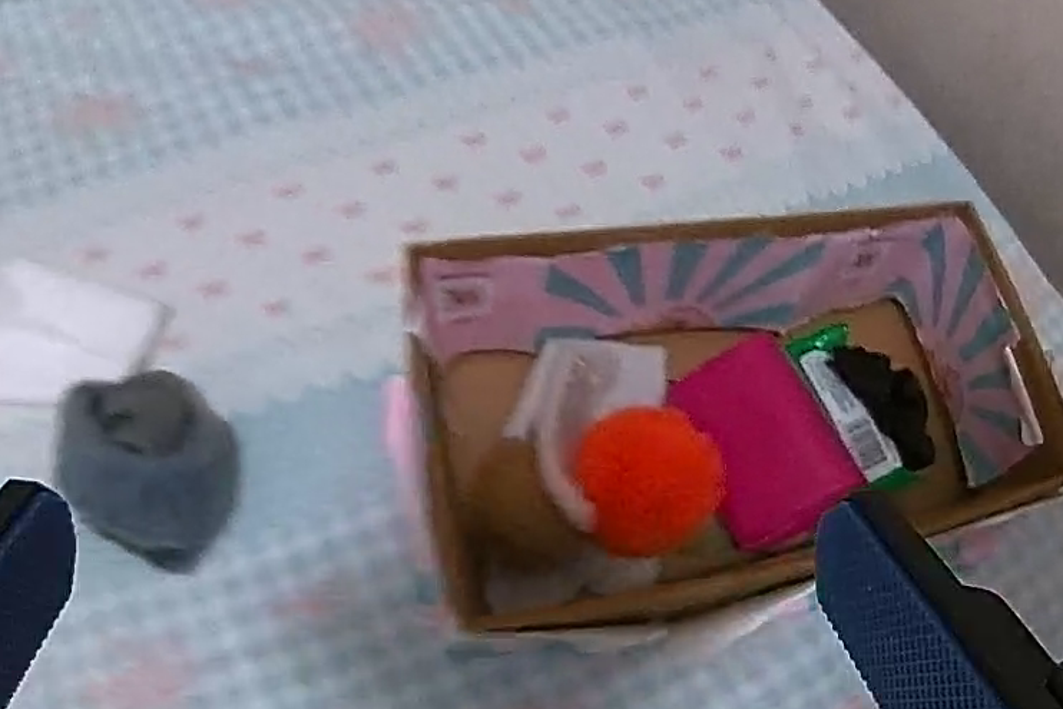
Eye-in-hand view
Q1. Which direction, right or left, would you tug the magenta pouch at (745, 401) to get it nearer the middle of the image?
A1. left

Q2. If the hand sits mid-frame, which side of it, right or left, has less room to spare because of the magenta pouch?
A2. right

Q3. Measuring in pixels up from the bottom edge of the photo, is the green packet at (808, 350) at a lesser height than the orange pom-pom?
A3. no

